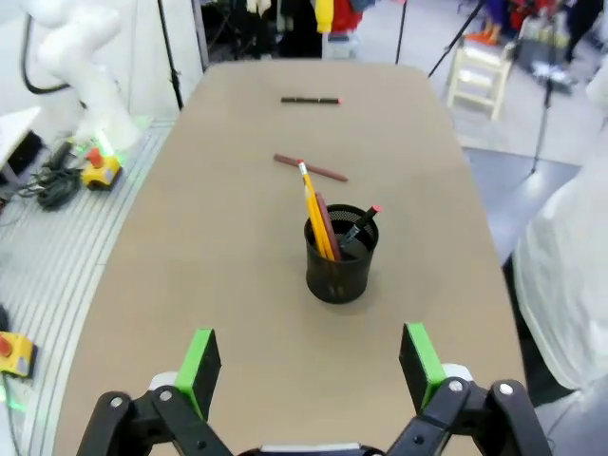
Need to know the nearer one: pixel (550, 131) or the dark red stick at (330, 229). dark red stick at (330, 229)
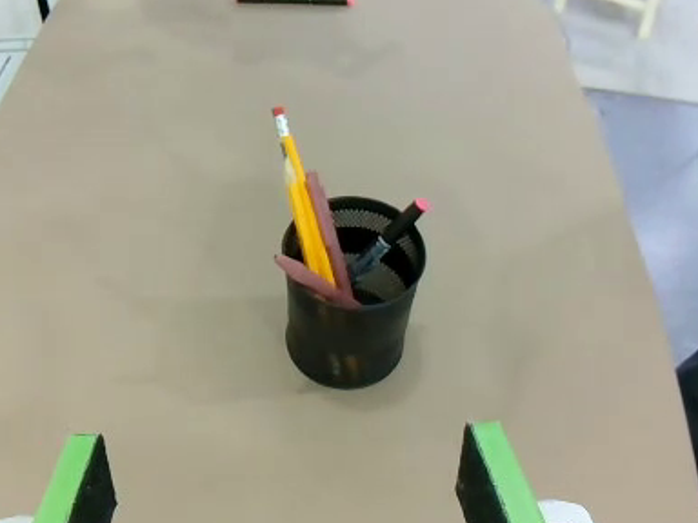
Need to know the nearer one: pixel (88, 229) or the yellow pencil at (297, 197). yellow pencil at (297, 197)
